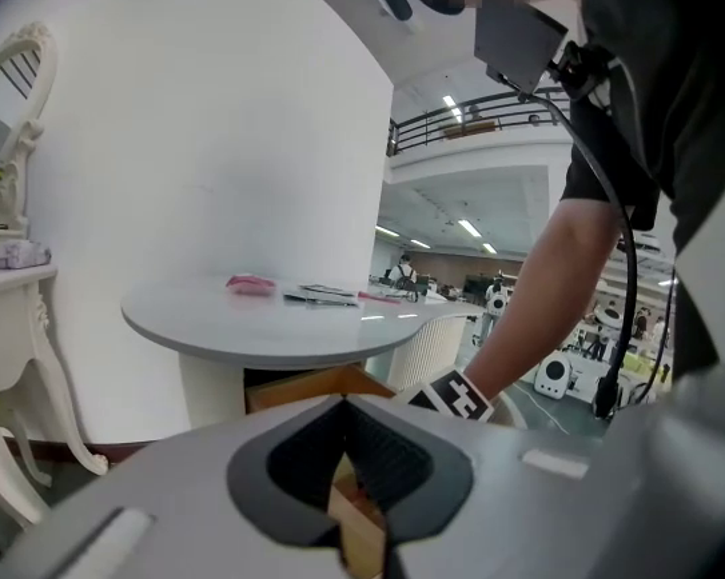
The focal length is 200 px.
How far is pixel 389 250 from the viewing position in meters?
5.360

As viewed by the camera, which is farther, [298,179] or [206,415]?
[298,179]

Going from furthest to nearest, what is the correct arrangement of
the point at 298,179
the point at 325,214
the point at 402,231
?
1. the point at 402,231
2. the point at 325,214
3. the point at 298,179

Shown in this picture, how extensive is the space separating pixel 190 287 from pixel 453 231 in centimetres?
544.2

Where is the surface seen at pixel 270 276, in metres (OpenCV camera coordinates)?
(-0.330, -0.048, 0.682)

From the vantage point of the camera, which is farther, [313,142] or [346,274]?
[346,274]

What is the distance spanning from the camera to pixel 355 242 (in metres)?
0.949

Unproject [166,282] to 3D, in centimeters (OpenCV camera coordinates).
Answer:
(-40.4, -2.1, 31.0)

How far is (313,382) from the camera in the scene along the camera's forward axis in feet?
1.132

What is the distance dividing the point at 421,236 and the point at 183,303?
5521 mm

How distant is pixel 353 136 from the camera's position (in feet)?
2.710

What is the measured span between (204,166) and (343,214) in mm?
567

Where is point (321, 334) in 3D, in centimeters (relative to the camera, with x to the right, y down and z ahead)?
(-4.4, 4.7, 20.7)

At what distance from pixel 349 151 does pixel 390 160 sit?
2.604m

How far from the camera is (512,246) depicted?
4.987 m

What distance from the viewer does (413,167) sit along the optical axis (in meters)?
2.732

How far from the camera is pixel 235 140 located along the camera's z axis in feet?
1.654

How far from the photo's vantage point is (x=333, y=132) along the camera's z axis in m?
0.749

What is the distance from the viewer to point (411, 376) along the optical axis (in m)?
0.850

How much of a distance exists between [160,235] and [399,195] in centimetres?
370.5

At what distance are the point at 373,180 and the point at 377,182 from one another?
0.101 feet

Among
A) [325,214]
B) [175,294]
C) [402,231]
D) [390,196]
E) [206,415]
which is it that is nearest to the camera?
[175,294]

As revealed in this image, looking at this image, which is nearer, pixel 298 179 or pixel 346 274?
pixel 298 179
